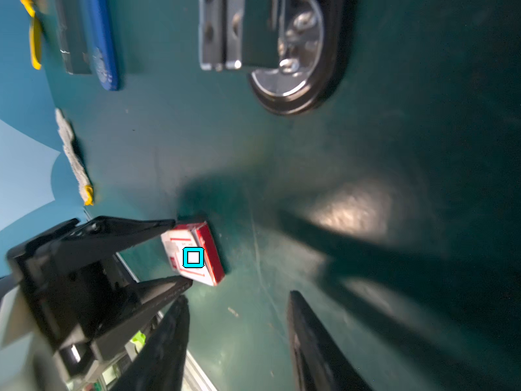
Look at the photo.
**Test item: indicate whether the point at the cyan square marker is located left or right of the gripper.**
left

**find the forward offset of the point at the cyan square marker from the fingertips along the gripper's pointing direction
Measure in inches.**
2.1

